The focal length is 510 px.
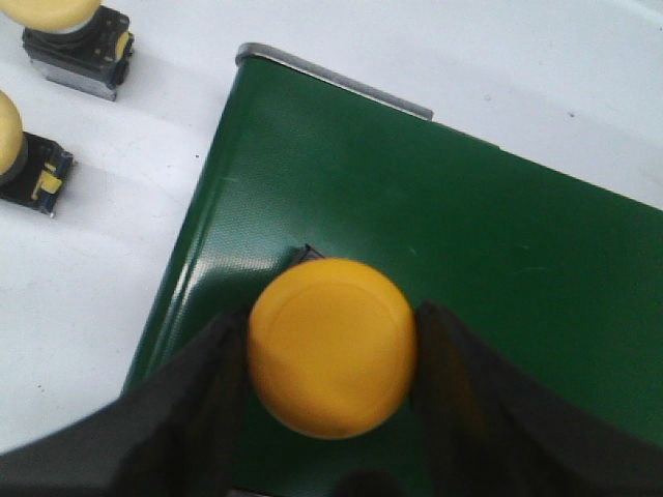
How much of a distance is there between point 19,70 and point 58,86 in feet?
0.060

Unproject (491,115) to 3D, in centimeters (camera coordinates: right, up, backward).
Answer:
(9.2, 6.4, -29.6)

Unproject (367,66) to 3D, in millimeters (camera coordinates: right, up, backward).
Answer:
(19, 88, -283)

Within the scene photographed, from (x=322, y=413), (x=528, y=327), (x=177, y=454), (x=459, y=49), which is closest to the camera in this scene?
(x=177, y=454)

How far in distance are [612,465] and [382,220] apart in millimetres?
139

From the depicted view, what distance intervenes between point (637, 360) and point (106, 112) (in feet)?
0.865

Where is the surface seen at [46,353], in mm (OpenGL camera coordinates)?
(-127, -57, -227)

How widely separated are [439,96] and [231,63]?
117 millimetres

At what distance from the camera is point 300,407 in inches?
4.54

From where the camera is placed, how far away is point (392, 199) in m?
0.200

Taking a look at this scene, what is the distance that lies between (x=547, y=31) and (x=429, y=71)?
85 millimetres

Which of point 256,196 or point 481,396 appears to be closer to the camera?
point 481,396

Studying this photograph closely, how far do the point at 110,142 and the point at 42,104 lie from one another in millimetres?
34

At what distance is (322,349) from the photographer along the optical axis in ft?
0.383

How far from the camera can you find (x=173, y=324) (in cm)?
17.6

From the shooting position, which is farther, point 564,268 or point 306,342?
point 564,268

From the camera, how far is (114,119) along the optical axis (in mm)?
247

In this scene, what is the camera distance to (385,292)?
122 millimetres

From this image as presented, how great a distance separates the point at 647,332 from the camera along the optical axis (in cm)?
21.7

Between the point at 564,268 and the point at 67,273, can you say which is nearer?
the point at 564,268

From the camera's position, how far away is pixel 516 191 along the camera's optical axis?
212 mm

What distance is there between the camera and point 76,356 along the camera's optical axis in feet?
0.754

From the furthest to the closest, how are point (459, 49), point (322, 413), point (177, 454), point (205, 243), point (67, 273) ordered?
1. point (459, 49)
2. point (67, 273)
3. point (205, 243)
4. point (322, 413)
5. point (177, 454)
